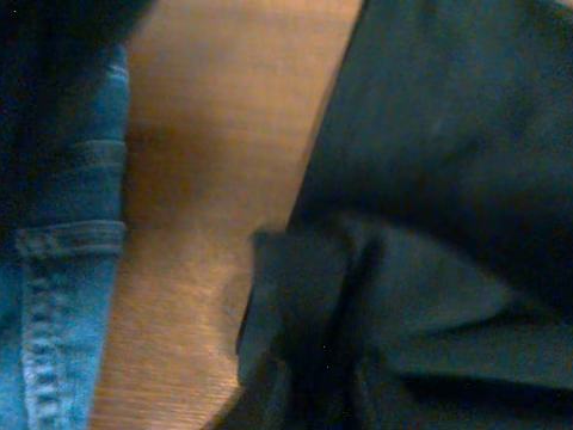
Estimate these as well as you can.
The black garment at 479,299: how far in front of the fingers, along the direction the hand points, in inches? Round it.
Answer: Around 3 inches to go.
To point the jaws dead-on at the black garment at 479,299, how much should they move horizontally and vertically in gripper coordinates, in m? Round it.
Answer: It's 0.07 metres right and 0.04 metres down in the gripper's frame.
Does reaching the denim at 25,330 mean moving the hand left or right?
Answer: Left, judging by the image.
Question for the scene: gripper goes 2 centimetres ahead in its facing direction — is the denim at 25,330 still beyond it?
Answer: Yes.
